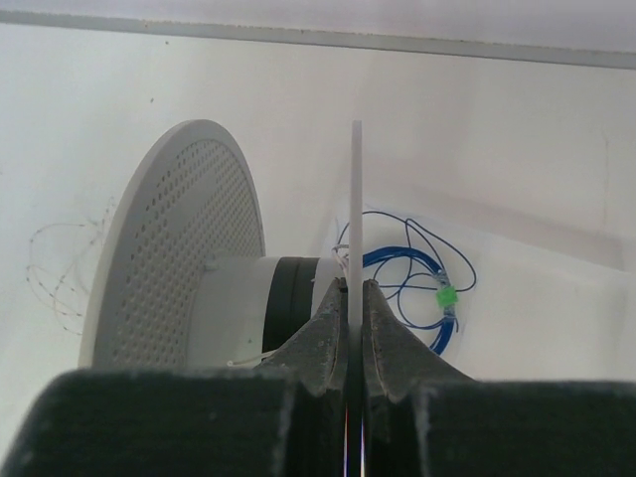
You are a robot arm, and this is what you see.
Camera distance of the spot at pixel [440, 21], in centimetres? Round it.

48 cm

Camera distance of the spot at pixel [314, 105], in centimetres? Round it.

51 cm

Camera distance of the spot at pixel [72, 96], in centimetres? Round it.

58 cm

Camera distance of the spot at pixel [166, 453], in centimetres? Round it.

3 cm

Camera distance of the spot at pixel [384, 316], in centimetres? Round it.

11 cm

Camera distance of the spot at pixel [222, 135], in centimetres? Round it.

19 cm

